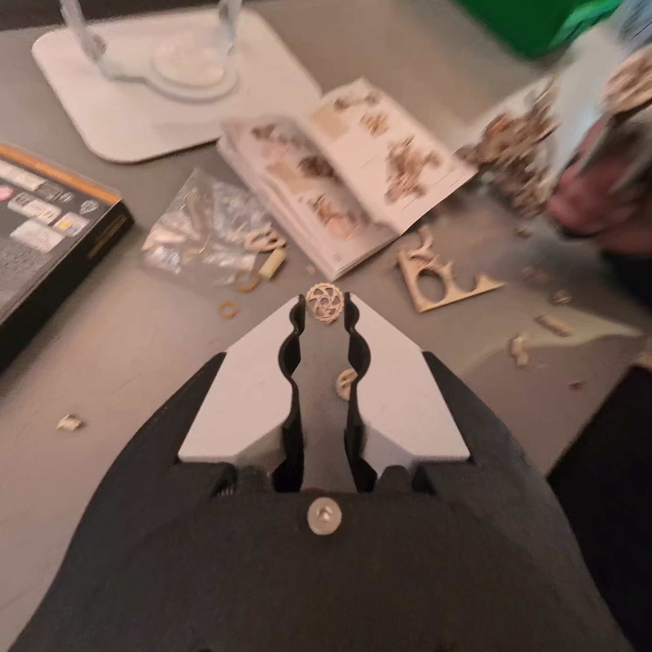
Q1. Which lies at the greater depth: the point at column 542, row 291 or the point at column 94, row 228? Tell me briefly.
A1. That would be the point at column 542, row 291.

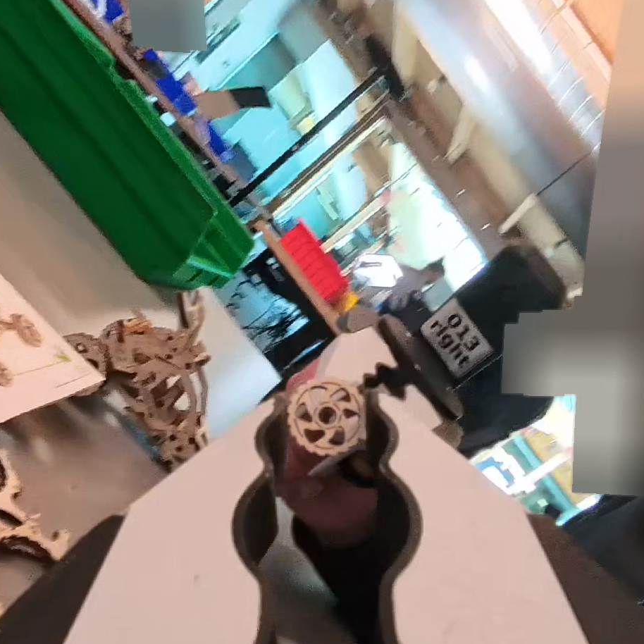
Q2. Which lies at the greater depth: the point at column 502, row 514 or the point at column 70, row 406? Tell me briefly.
A2. That would be the point at column 70, row 406.

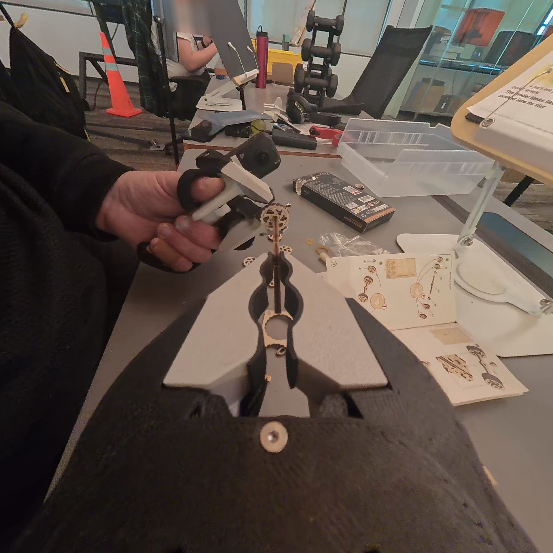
Q3. Which lies at the greater depth: the point at column 213, row 276 or the point at column 359, row 140? Tell me briefly.
A3. That would be the point at column 359, row 140.

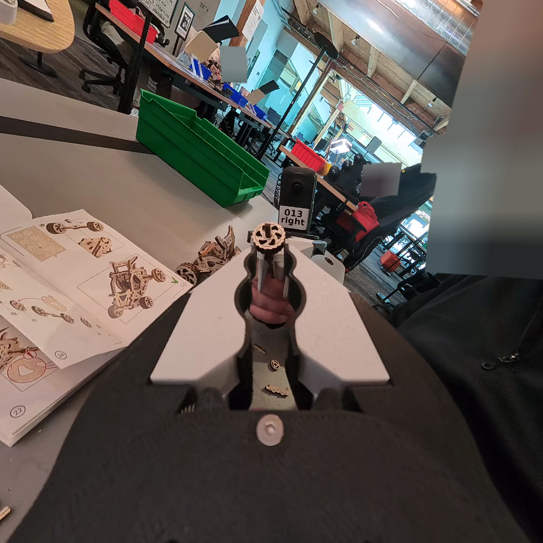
Q4. Which lies at the greater depth: the point at column 120, row 78 or the point at column 437, row 367? Tell me briefly.
A4. That would be the point at column 120, row 78.

